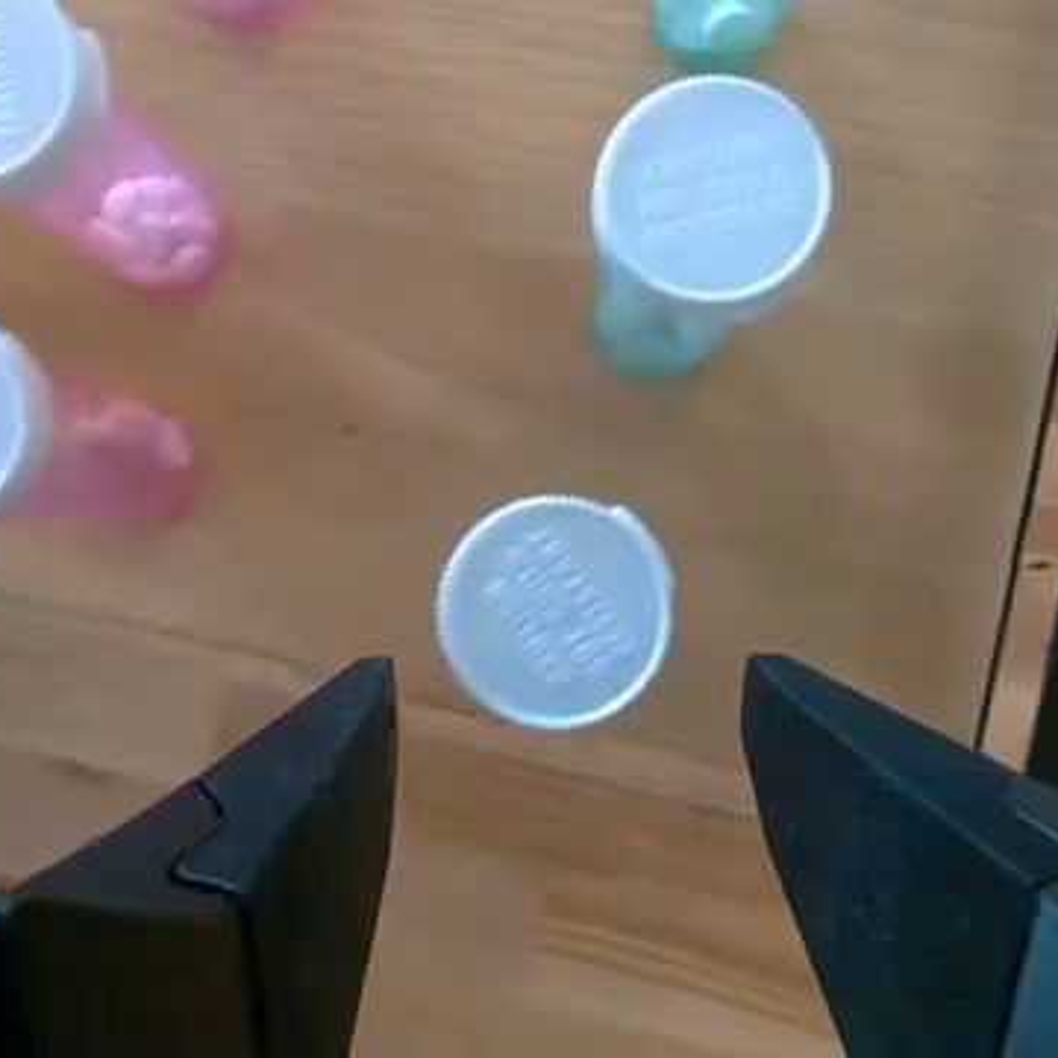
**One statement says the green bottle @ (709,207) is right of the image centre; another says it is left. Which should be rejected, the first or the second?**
The second.

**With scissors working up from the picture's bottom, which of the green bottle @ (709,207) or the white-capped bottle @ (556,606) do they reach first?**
The white-capped bottle.

